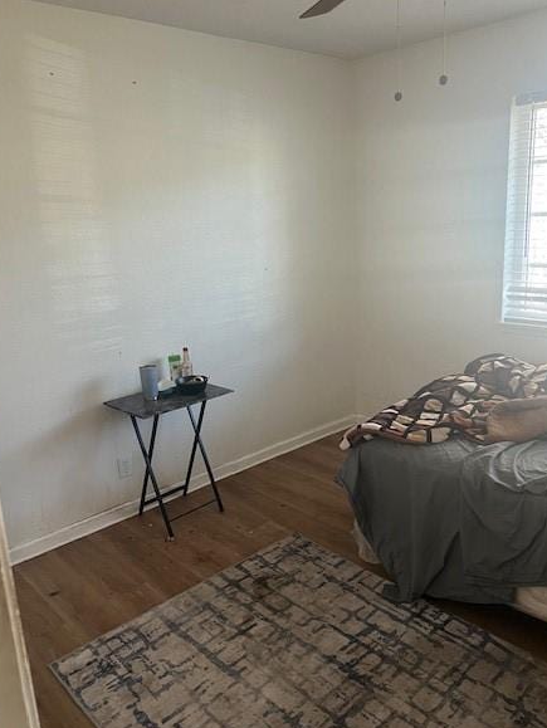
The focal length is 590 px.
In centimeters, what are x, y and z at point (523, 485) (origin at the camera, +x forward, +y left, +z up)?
(209, -90, -44)

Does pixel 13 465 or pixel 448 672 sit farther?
pixel 13 465

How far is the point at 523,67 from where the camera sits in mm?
3093

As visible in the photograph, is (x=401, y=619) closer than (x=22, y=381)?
Yes

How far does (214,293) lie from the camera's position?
336cm

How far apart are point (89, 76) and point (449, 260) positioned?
7.39 feet

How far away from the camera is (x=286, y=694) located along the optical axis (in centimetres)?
196

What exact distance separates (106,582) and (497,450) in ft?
5.80

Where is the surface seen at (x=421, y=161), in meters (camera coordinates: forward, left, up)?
(3.64, -0.93, 1.26)

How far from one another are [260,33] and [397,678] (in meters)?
3.08

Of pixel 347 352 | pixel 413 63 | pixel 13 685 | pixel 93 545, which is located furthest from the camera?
pixel 347 352

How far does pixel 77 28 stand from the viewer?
2641 mm

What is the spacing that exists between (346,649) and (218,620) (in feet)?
1.70

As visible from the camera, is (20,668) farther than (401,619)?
No

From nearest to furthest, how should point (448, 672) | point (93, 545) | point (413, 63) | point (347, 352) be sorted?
1. point (448, 672)
2. point (93, 545)
3. point (413, 63)
4. point (347, 352)

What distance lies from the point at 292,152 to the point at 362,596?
8.44 feet

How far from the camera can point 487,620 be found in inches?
89.4

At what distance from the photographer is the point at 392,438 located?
8.15ft

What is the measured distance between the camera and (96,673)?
82.4 inches

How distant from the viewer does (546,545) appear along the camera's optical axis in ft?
6.64

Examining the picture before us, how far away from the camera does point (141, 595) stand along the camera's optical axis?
8.25 feet

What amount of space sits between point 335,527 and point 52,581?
1349 millimetres

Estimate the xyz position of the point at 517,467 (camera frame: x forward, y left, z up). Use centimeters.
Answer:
(221, -92, -39)
